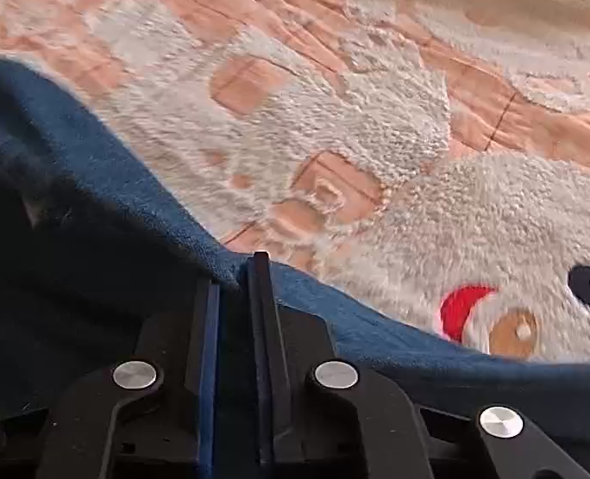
Quick one: the point at (40,339) or the point at (304,317), which is farther out from the camera?
Answer: point at (40,339)
How far off is the point at (539,308) from the point at (559,135), in cm? Number only.
Answer: 14.1
Distance of the point at (559,135) from the lens, in cm? Number only.
Answer: 32.3
